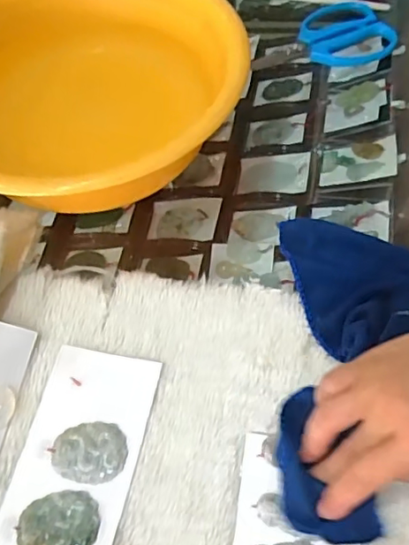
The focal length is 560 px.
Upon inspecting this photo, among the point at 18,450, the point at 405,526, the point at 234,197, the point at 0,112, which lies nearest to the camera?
the point at 405,526

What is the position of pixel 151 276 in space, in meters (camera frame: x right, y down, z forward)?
(-0.042, 0.003, 0.452)

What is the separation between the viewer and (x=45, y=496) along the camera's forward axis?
1.209ft

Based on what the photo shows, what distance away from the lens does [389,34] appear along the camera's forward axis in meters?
0.586

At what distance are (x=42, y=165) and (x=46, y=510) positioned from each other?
0.983 ft

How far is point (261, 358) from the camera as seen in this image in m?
0.411

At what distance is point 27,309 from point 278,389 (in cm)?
20.1

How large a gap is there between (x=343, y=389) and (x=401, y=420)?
0.038 m

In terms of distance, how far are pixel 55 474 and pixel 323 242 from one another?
0.263m

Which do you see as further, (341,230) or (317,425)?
(341,230)

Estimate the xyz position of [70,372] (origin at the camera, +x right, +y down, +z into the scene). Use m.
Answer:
(-0.096, 0.072, 0.411)

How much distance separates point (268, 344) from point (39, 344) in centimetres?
17.1

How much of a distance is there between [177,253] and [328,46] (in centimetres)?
26.9

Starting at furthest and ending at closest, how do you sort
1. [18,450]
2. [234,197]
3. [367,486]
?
1. [234,197]
2. [18,450]
3. [367,486]

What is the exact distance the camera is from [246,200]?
1.960 ft

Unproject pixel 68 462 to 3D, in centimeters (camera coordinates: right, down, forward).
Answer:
(-8.9, 12.5, 37.6)

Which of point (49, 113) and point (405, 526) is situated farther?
point (49, 113)

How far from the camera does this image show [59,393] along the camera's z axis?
402 mm

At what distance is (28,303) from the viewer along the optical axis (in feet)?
1.452

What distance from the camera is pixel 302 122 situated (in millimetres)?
631

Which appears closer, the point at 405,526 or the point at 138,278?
the point at 405,526

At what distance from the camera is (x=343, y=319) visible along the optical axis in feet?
1.349

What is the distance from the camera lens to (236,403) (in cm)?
39.6
